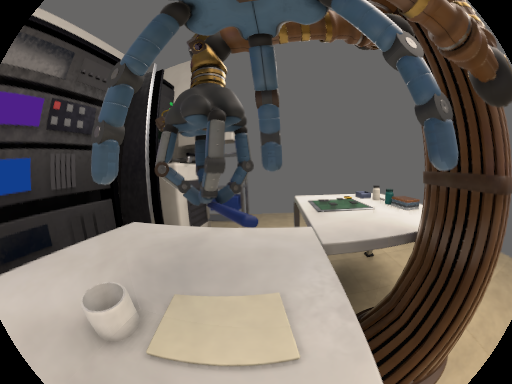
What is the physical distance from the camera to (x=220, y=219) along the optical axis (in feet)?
7.709

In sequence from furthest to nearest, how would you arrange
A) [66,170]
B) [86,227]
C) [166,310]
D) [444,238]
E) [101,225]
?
[101,225], [86,227], [66,170], [444,238], [166,310]

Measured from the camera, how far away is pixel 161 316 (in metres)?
0.224

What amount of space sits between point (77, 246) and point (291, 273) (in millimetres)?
857

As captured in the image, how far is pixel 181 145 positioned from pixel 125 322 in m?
2.374

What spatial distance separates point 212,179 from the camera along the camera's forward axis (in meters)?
0.204

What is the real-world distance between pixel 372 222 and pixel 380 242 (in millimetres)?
200

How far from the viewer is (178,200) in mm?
1674

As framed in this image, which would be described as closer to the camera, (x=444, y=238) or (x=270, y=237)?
(x=444, y=238)

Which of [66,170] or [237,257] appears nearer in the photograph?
[237,257]

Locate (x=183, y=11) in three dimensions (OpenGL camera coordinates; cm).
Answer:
(-5.1, 12.6, -6.4)

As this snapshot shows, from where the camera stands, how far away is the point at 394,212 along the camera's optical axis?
78.0 cm

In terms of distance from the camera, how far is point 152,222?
4.443ft

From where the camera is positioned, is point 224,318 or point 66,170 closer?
point 224,318

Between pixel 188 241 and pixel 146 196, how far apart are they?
3.343 ft

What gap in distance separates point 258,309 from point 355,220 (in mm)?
690

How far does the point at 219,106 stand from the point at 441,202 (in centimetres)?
65.5

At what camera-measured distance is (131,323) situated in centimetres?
17.0

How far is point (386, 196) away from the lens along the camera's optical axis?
0.991 metres

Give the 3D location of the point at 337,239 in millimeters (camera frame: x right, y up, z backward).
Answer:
(292, -170, -554)

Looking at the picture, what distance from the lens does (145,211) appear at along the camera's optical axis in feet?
4.399

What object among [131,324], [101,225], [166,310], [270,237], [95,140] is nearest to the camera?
[95,140]

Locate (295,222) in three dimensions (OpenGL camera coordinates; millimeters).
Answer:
(398, -307, -1686)
